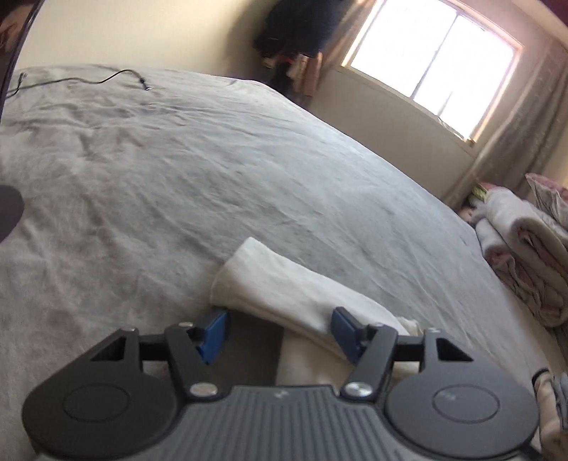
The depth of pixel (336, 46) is 1862 mm.
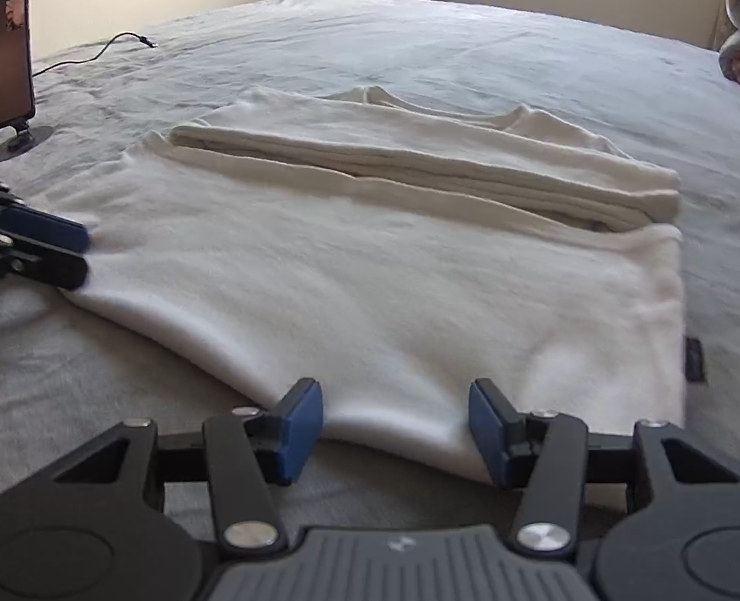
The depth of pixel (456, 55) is 651 mm.
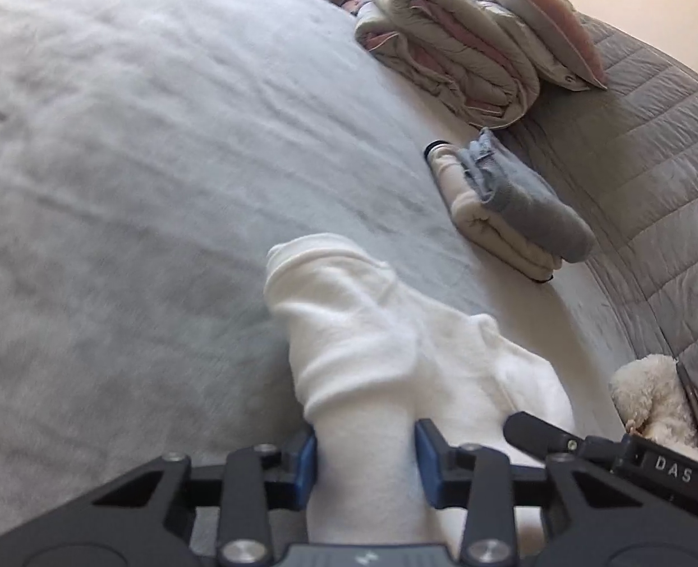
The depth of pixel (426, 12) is 858 mm.
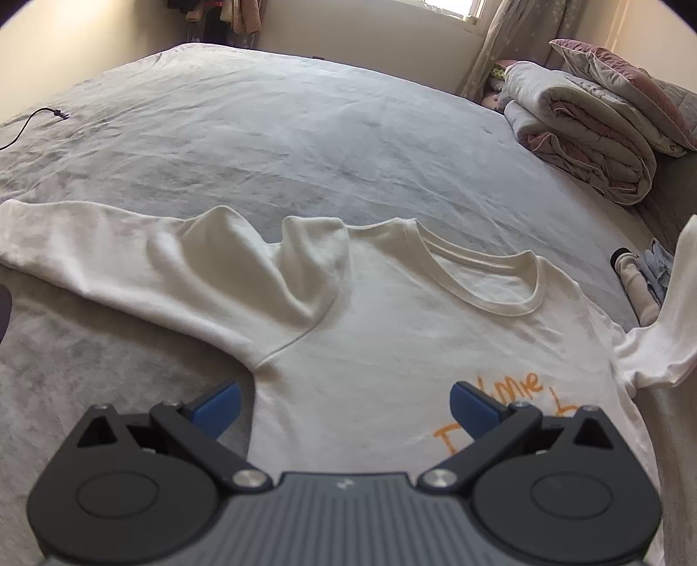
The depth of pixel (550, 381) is 221 mm.
